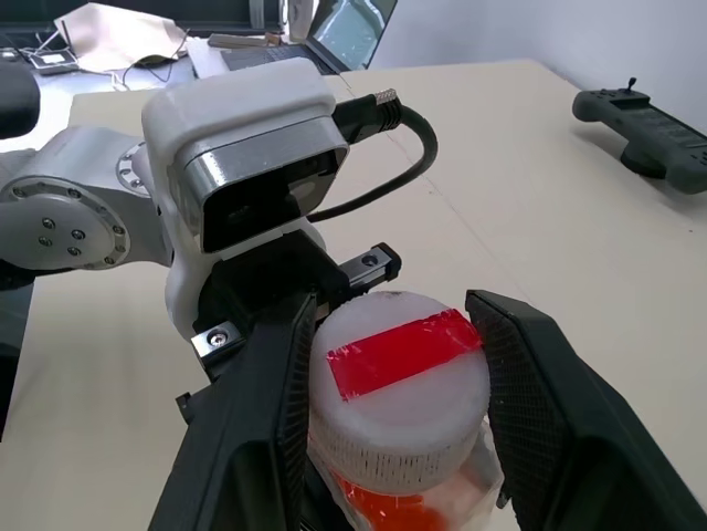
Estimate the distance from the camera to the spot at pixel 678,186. 46.2 cm.
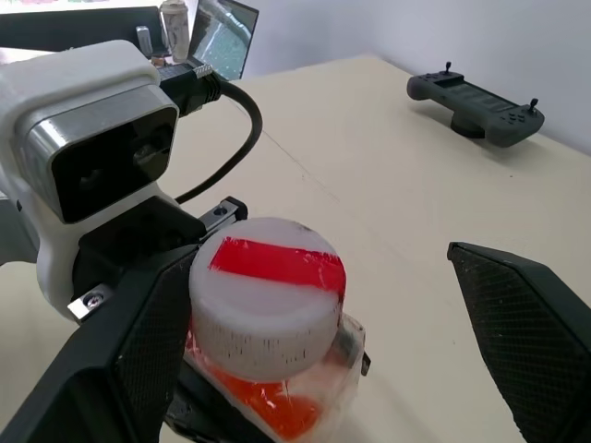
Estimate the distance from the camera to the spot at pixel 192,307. 9.0 cm.
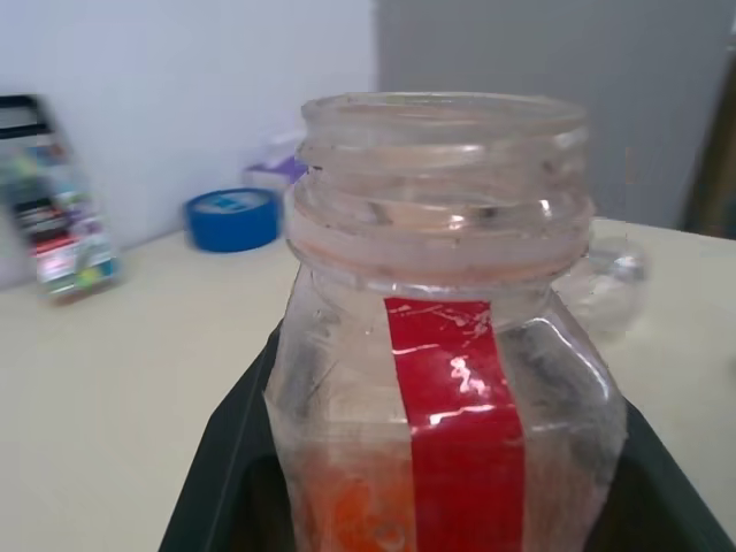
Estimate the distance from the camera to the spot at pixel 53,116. 45.3 cm.
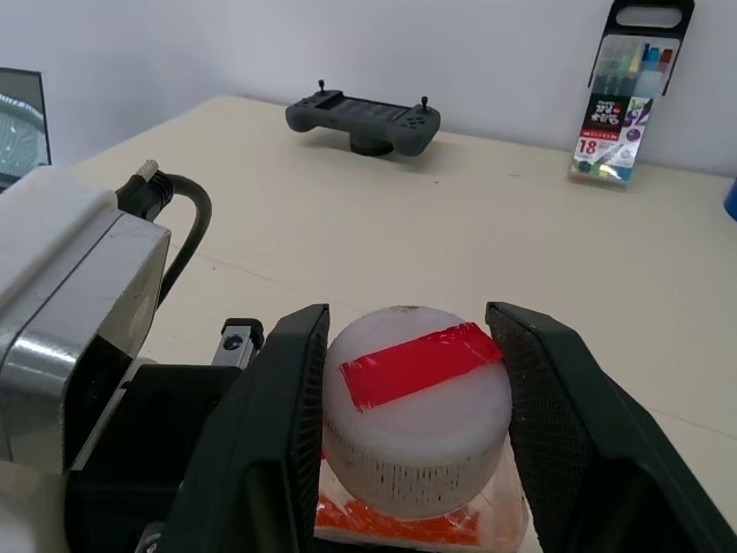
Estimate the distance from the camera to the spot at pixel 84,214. 8.5 cm.
